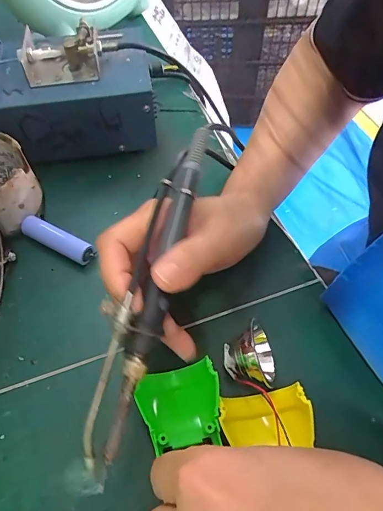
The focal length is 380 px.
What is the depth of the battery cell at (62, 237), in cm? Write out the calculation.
Opposite edges: (23, 220), (92, 257)
Physical span across the line of sight: about 6.6 cm
Span in pixels = sqrt((92 - 23)^2 + (257 - 220)^2) = 78 px
Depth = focal length * physical span / span in pixels = 380 * 6.6 / 78 = 32.2 cm
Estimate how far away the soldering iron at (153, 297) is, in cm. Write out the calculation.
Opposite edges: (197, 129), (100, 480)
Physical span across the line of sight: about 20.7 cm
Span in pixels = sqrt((197 - 100)^2 + (480 - 129)^2) = 364 px
Depth = focal length * physical span / span in pixels = 380 * 20.7 / 364 = 21.6 cm
